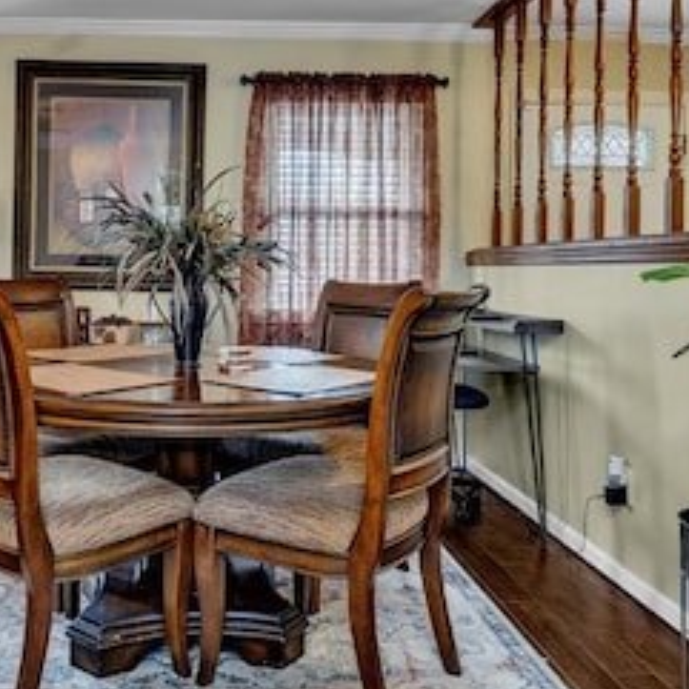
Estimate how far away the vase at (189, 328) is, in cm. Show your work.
Opposite edges: (191, 276), (187, 369)
Physical size ≈ 27.7 cm
Apparent size = sqrt((191 - 187)^2 + (369 - 276)^2) = 93 px
Focal length ≈ 860 px
Distance from the camera = focal length * physical size / apparent size = 860 * 27.7 / 93 = 256.2 cm
